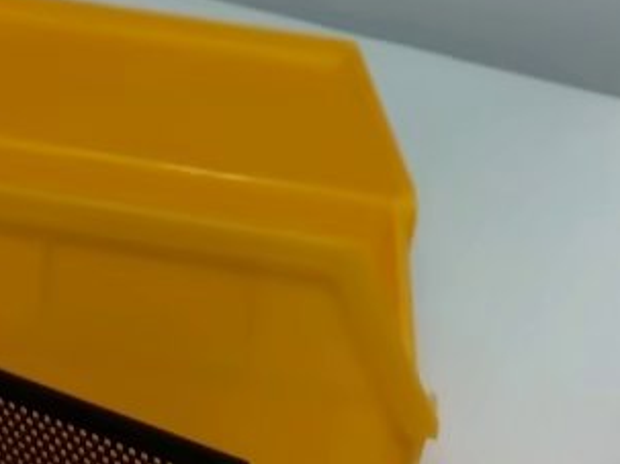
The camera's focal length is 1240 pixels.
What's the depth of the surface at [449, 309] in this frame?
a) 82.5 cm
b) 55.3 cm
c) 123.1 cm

b

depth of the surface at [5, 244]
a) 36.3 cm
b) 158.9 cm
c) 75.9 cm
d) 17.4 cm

a

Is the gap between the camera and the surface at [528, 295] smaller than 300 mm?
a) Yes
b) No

b

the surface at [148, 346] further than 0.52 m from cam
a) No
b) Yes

a

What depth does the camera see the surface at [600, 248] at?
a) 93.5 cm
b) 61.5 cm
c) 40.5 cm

b

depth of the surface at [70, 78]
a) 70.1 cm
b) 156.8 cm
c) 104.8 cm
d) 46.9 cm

d

